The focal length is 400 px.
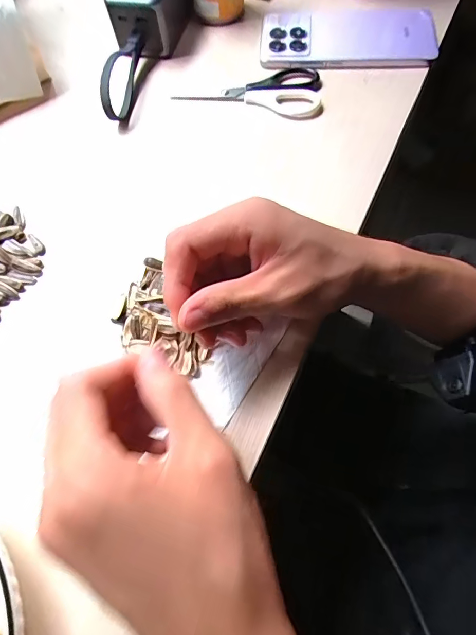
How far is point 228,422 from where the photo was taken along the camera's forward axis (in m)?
0.240

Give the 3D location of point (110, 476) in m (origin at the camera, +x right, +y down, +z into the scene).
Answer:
(-0.043, 0.054, 0.137)

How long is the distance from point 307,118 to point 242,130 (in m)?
0.064

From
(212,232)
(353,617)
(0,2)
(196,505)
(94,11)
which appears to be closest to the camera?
(196,505)

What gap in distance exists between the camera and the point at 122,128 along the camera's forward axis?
352 mm

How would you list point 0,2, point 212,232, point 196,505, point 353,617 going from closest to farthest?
point 196,505
point 212,232
point 0,2
point 353,617

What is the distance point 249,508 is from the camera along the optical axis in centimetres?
14.9

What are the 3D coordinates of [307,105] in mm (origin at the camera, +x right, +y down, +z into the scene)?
(60, -183, 346)

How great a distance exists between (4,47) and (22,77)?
24mm

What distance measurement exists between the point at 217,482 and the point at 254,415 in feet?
0.332

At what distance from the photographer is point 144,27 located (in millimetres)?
363

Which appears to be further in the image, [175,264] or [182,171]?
[182,171]

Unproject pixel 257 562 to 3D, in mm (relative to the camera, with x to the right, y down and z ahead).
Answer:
(7, 87, 143)

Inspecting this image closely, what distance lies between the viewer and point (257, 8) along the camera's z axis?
0.411 meters

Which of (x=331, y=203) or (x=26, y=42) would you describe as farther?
(x=331, y=203)

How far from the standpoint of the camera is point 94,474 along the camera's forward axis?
13.6cm

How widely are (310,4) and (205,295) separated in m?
0.410

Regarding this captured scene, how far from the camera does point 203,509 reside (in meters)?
0.139

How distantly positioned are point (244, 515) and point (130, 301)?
0.166m

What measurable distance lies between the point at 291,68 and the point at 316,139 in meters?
0.068

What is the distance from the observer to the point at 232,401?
0.244 m

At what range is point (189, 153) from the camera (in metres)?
0.406
